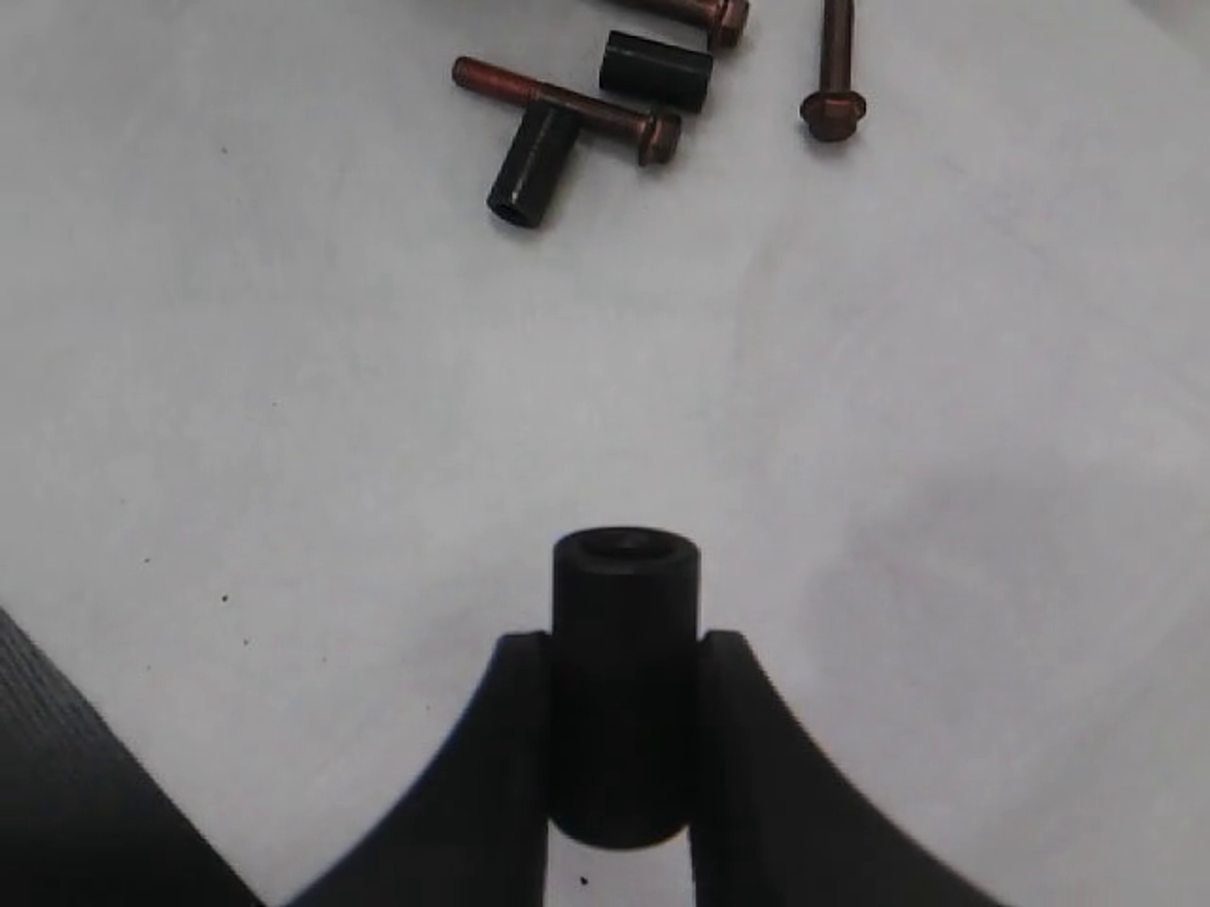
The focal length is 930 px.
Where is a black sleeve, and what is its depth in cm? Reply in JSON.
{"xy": [624, 605], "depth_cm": 10.4}
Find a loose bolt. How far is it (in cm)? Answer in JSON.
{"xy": [566, 104], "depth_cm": 28.5}
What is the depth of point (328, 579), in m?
0.27
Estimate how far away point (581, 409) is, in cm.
28.4
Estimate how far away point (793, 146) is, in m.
0.30
